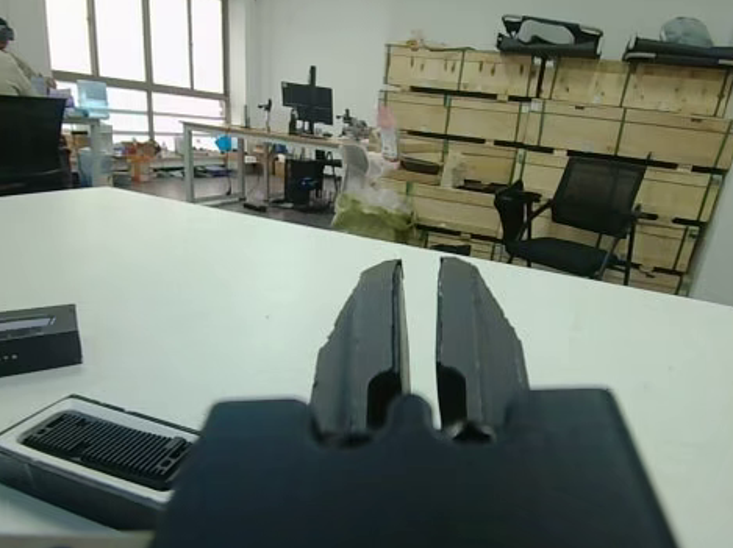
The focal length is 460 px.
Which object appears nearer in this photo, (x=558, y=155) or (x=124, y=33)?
(x=558, y=155)

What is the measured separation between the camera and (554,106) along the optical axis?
261.9 cm

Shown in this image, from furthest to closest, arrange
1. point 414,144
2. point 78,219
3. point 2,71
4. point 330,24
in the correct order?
point 330,24
point 414,144
point 2,71
point 78,219

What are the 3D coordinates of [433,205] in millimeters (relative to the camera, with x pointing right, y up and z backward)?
(431, 441, -2953)

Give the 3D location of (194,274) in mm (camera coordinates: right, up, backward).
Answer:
(-192, -1, -550)

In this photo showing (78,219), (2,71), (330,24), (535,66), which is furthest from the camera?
(330,24)

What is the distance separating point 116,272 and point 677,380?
56.7 cm

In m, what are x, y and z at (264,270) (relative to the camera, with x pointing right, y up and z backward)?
(-0.121, 0.003, -0.577)

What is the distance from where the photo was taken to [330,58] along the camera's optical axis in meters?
4.76

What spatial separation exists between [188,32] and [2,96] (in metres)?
3.69

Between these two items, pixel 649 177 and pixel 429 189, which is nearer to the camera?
pixel 649 177

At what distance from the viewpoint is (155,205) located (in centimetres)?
89.1

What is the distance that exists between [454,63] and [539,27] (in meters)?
0.59

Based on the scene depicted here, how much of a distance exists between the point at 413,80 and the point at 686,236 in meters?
2.03

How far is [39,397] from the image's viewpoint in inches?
12.03

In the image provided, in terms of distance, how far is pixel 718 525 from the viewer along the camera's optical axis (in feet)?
0.71

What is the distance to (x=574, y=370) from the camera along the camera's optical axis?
0.38 metres

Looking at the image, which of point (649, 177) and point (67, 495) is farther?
point (649, 177)

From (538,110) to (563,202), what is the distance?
0.64 metres

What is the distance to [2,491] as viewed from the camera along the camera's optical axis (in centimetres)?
23.0

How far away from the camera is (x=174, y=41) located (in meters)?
5.21

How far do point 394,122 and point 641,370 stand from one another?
10.505 ft

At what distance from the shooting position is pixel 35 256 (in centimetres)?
56.3
